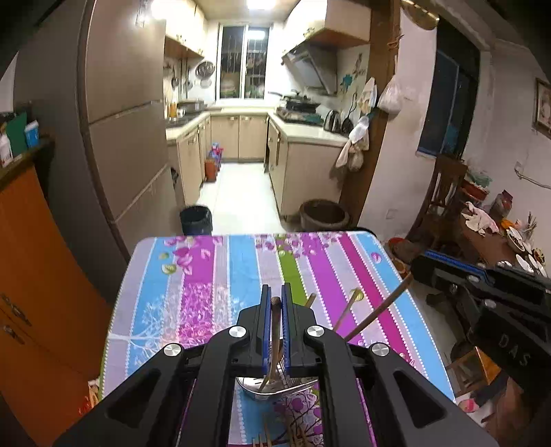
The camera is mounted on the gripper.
the tabletop at column 193, row 275 camera range ... 502 millimeters.
depth reading for the surface at column 383, row 187 ... 1431 millimeters.
Euclidean the tabletop at column 193, row 275–the surface at column 383, row 187 ... 1459 millimeters.
less depth (the surface at column 268, row 299 vs the surface at column 312, row 124) ... The surface at column 268, row 299.
distance between the surface at column 268, row 299 and the surface at column 312, row 124 ... 2115 millimeters.
the surface at column 250, row 360 z distance from camera ... 70 millimeters.
